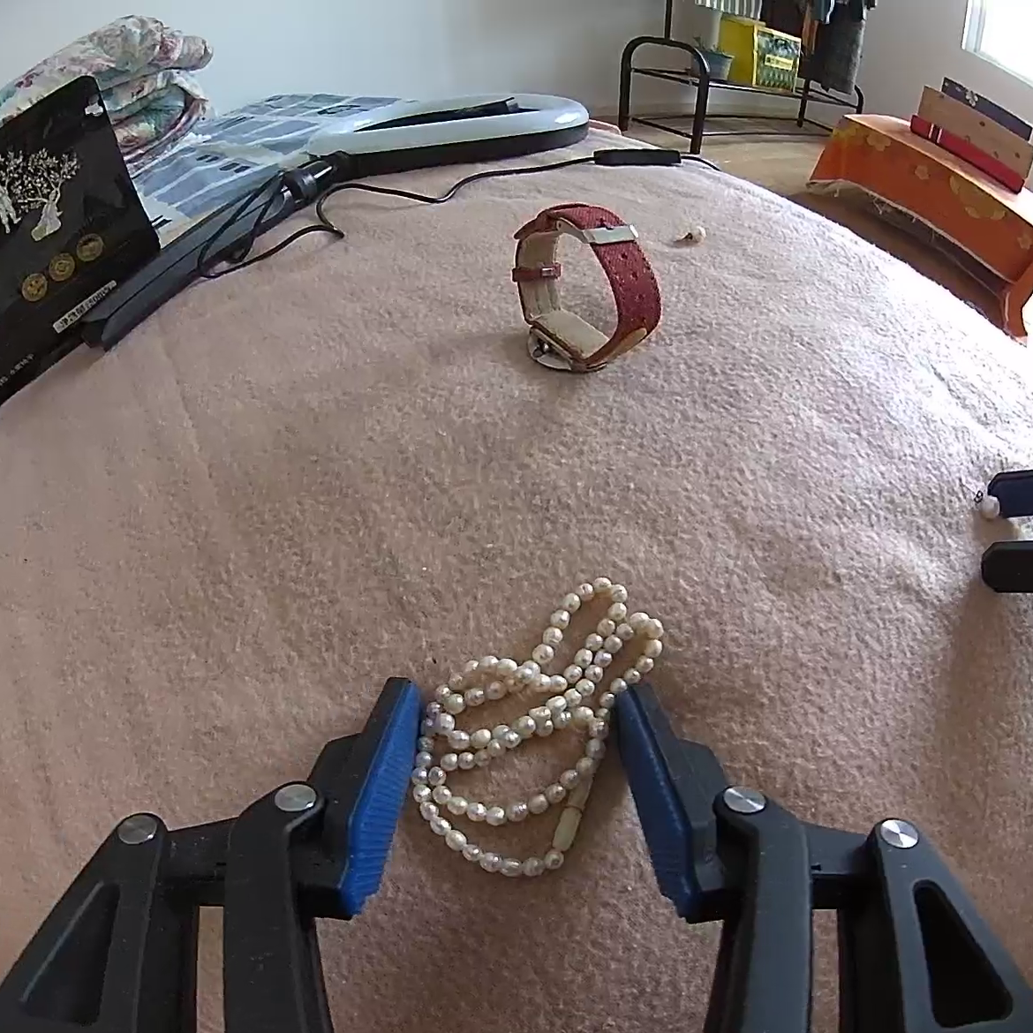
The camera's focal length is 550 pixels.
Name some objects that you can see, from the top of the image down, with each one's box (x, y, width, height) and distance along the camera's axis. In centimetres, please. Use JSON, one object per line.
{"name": "red leather watch", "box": [512, 203, 149, 170], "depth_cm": 18.1}
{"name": "white pearl necklace", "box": [411, 577, 253, 300], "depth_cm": 11.3}

